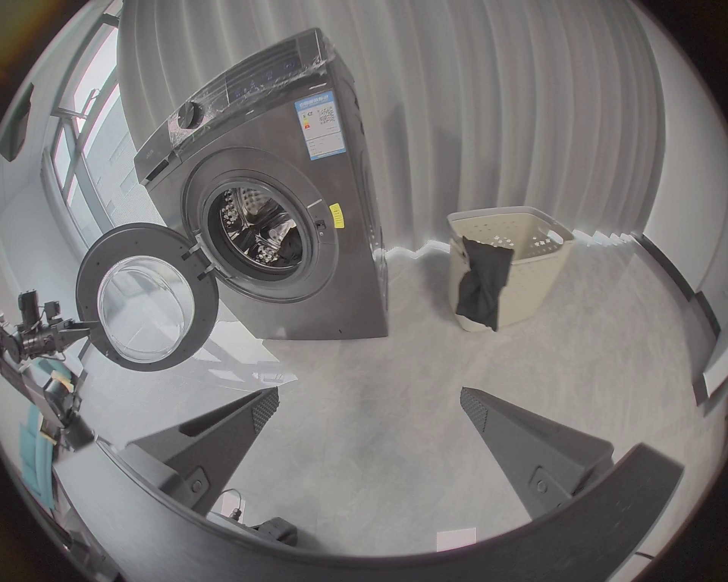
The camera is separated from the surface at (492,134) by 0.62 m.
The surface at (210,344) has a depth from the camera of 0.85 m.
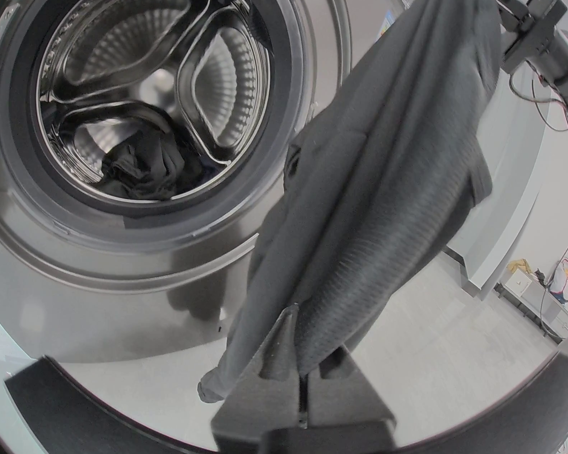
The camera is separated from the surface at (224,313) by 0.34 m.
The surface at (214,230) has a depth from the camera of 0.23 m.
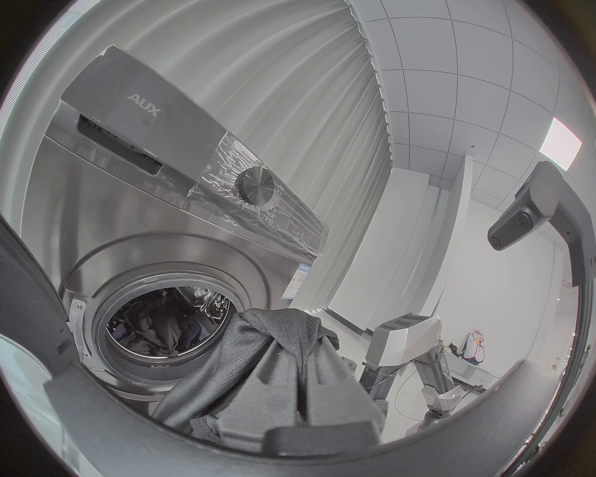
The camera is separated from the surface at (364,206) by 2.09 m.
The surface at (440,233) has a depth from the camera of 2.04 m.
